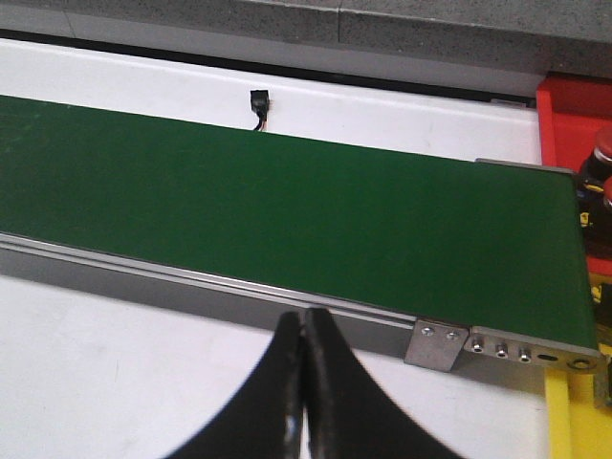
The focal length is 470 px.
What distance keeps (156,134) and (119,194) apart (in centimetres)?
7.2

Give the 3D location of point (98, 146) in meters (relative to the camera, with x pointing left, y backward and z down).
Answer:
(0.178, -0.414, -0.063)

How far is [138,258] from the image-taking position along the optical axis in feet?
1.11

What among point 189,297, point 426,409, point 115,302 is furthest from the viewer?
point 115,302

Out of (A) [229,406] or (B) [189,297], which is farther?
(B) [189,297]

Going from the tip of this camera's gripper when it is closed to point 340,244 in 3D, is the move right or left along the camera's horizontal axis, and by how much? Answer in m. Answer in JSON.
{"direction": "right", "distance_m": 0.024}

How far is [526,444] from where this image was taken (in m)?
0.32

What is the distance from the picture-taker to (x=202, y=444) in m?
0.06

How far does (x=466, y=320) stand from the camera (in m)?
0.30

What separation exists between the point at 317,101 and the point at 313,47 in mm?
62

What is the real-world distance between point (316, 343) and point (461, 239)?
10.56 inches

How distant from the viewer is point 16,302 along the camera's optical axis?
401 mm

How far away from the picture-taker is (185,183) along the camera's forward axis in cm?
38.0

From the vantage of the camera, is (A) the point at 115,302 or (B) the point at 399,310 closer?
(B) the point at 399,310

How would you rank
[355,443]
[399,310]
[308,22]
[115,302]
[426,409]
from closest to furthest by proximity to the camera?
[355,443], [399,310], [426,409], [115,302], [308,22]

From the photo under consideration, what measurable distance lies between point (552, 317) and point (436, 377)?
0.09 meters

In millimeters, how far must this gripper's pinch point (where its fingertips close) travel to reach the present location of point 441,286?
217

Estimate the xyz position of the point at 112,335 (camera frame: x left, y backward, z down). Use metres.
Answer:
(0.152, -0.378, 0.093)

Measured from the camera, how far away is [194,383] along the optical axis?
35.1 cm

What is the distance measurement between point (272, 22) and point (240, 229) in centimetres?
28.0

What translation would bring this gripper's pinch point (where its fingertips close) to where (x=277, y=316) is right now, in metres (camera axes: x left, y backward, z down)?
(0.022, -0.230, 0.040)

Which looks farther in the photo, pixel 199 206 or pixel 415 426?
pixel 199 206

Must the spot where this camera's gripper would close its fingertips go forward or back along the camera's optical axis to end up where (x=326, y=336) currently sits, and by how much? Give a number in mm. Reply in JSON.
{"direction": "back", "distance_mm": 20}

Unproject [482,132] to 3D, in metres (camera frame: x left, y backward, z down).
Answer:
(-0.192, -0.507, -0.092)

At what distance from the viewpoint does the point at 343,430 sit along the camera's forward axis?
0.07 m

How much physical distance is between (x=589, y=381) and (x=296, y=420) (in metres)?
0.35

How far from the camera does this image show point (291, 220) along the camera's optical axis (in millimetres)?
353
